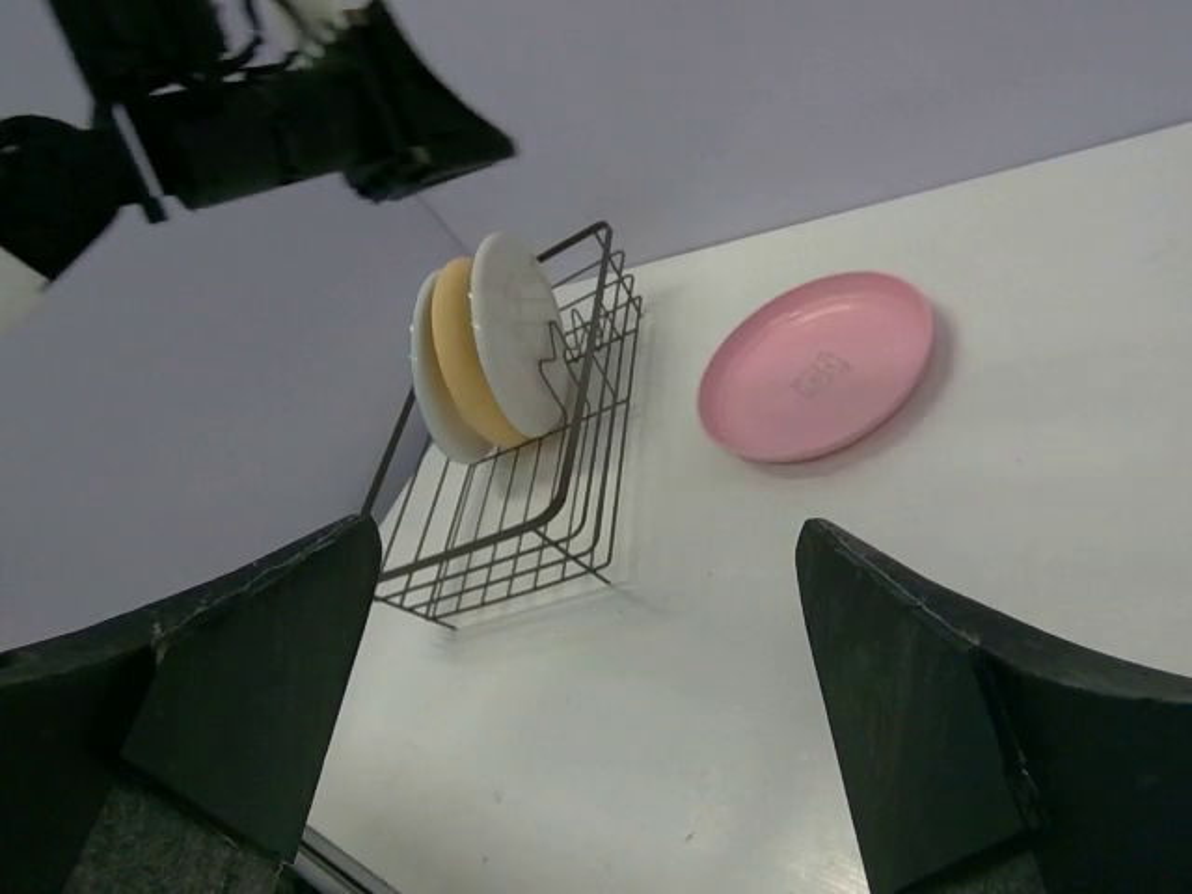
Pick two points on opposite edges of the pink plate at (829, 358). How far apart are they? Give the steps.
Real size ≈ 19.6 cm
Opposite edges: (705, 424), (930, 311)
Apparent size = √((930 - 705)² + (424 - 311)²) = 252 px
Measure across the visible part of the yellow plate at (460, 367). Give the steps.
Real size ≈ 17.3 cm
Opposite edges: (441, 269), (496, 444)
Apparent size = √((496 - 441)² + (444 - 269)²) = 183 px
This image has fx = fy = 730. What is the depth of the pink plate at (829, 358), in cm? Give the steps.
Distance from the camera = focal length × real size / apparent size = 730 × 19.6 / 252 = 56.8 cm
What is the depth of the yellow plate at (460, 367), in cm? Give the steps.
Distance from the camera = focal length × real size / apparent size = 730 × 17.3 / 183 = 69.0 cm
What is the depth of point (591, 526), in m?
0.655
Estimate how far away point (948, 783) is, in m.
0.082
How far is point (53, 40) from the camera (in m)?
0.685
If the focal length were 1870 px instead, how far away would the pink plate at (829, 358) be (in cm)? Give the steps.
Distance from the camera = focal length × real size / apparent size = 1870 × 19.6 / 252 = 145.4 cm
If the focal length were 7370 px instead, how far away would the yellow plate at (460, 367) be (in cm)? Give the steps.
Distance from the camera = focal length × real size / apparent size = 7370 × 17.3 / 183 = 696.7 cm
